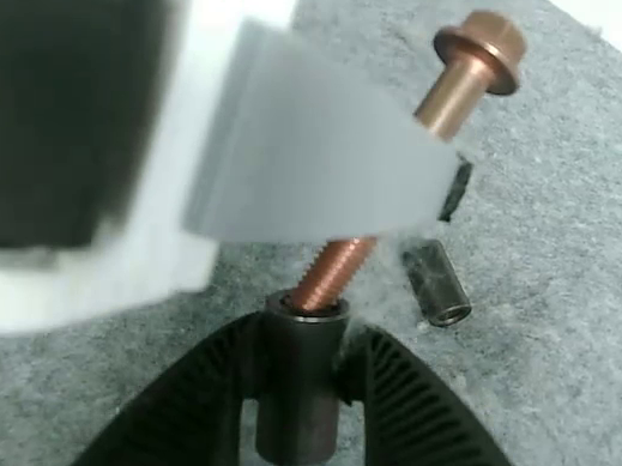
(1) The surface at x=343, y=334 and the surface at x=523, y=403: which one is nearer to the camera?
Solution: The surface at x=343, y=334.
(2) How far back from the lens is the surface at x=325, y=419, in mm?
Solution: 117 mm.
(3) Quick one: depth of the surface at x=314, y=227, in mm?
Solution: 67 mm.
(4) How far does the camera sit from the surface at x=319, y=144, in mm?
Solution: 63 mm.
(5) What's the camera depth reading for the surface at x=189, y=150, in mm?
Solution: 54 mm.
(6) Along the viewing direction, how far away is the surface at x=331, y=359, in mm?
Solution: 113 mm.
(7) How much distance lies between the surface at x=314, y=227 and the surface at x=325, y=419, point to point, in mm?
Solution: 65 mm.
